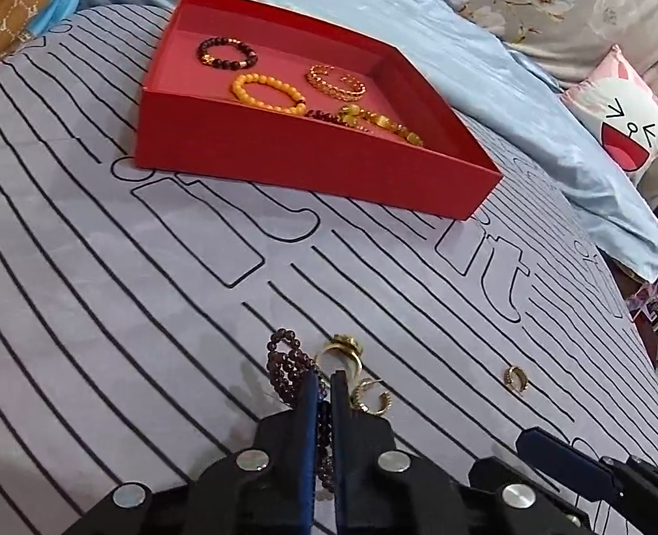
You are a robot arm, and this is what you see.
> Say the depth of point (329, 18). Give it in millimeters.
Around 435 mm
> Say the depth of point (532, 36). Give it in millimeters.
Around 1061 mm
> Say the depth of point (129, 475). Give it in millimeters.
Around 113 mm
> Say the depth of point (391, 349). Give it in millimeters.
Around 197 mm
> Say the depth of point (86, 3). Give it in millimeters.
Around 336 mm
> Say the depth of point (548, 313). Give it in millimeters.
Around 277 mm
